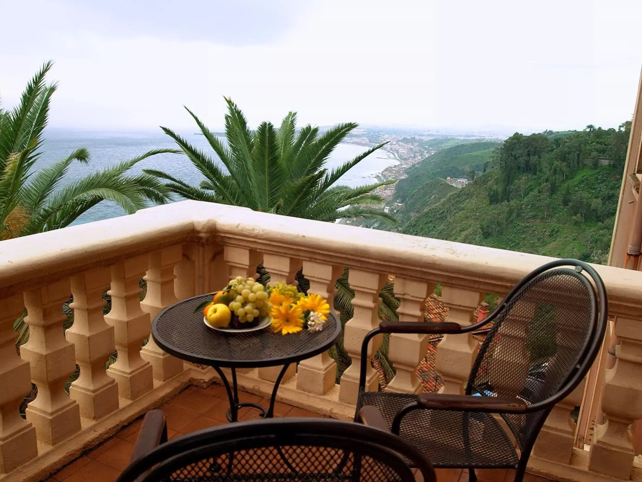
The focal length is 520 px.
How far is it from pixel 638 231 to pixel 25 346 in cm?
686

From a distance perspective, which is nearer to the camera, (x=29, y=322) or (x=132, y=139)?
(x=29, y=322)

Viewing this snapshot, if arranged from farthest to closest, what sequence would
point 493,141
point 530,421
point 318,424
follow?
point 493,141 > point 530,421 > point 318,424

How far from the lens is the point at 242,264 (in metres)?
2.49

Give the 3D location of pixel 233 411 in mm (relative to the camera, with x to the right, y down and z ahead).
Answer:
(-333, 648, 1959)

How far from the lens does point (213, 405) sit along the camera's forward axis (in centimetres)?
252

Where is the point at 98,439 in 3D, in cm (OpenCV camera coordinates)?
(-93, 83, 215)

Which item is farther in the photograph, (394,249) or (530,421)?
(394,249)

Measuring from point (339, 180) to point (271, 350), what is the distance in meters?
8.24

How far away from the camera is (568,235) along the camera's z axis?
45.3ft

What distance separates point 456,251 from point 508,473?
0.94 metres

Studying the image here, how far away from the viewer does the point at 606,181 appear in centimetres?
1283

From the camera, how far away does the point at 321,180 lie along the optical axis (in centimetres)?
921

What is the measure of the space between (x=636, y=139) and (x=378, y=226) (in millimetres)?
5021

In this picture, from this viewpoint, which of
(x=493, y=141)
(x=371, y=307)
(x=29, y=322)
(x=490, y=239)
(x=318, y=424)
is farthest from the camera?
(x=493, y=141)

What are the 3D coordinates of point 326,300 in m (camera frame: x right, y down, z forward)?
(0.03, 0.26, 2.25)

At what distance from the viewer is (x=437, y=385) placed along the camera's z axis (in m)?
3.27

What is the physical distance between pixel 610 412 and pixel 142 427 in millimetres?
1649

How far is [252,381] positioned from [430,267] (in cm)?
116

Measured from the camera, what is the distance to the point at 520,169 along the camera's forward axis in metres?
15.9

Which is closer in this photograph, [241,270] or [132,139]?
[241,270]

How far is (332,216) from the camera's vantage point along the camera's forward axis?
9.32 meters

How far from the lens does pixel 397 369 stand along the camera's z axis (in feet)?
7.50
